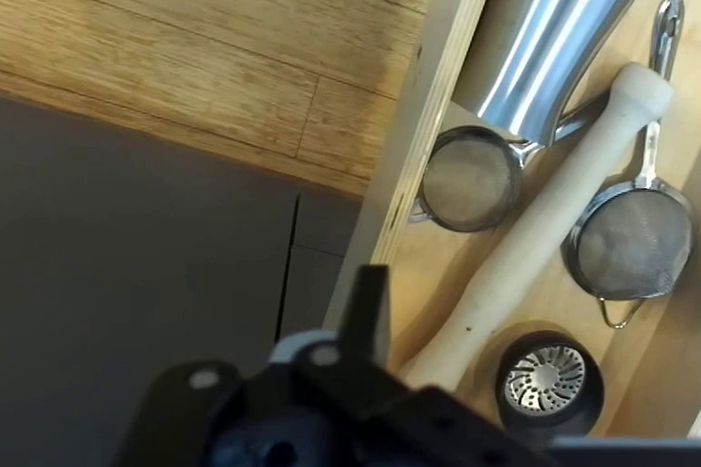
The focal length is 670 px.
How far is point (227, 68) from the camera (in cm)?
108.1
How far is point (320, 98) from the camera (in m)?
1.13
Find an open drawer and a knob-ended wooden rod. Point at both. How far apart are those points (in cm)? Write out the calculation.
Open drawer: at (427, 103), depth ≈ 40.0 cm
Knob-ended wooden rod: at (529, 248), depth ≈ 46.1 cm
Offset across the image ≈ 11.3 cm
Depth offset = 46.1 - 40.0 = 6.1 cm
Distance = √(offset across the image² + depth offset²) = √(11.3² + 6.1²) = 12.8 cm
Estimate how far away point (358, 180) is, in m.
1.19
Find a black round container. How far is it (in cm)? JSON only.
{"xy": [551, 386], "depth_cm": 53.0}
